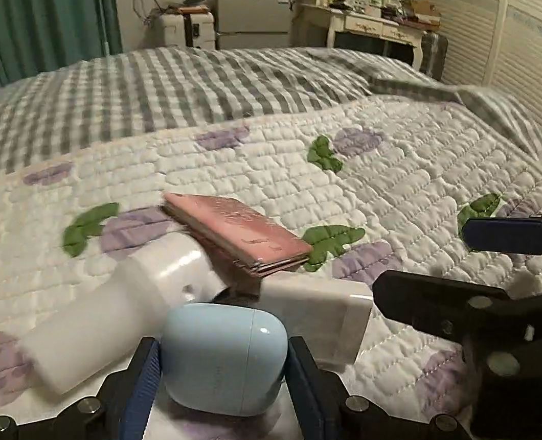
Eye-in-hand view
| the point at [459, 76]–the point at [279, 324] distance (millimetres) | 2385 |
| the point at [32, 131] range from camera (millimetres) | 222 |
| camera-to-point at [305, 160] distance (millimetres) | 249 |
